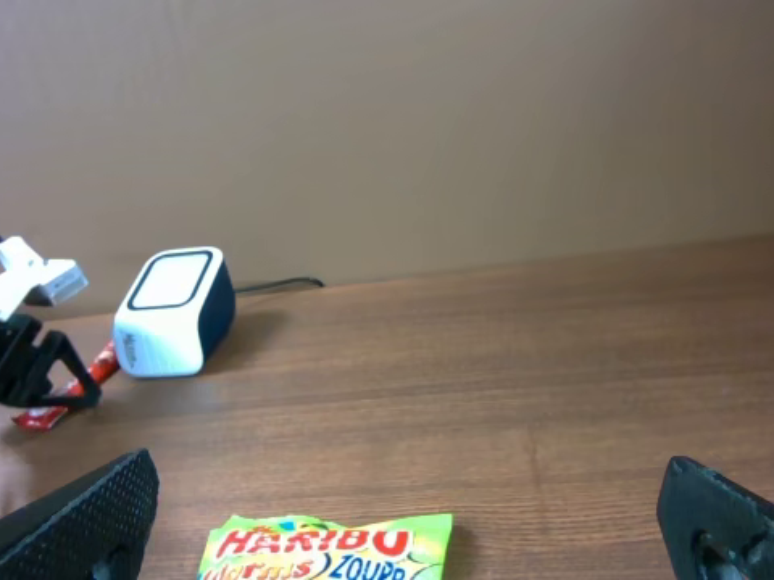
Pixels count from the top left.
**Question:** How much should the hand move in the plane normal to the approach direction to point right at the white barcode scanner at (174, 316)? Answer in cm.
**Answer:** left 21.7, down 15.2

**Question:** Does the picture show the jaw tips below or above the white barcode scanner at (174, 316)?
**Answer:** below

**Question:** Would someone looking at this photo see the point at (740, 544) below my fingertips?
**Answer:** yes

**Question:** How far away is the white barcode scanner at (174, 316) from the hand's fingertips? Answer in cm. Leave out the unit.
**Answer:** 44.1

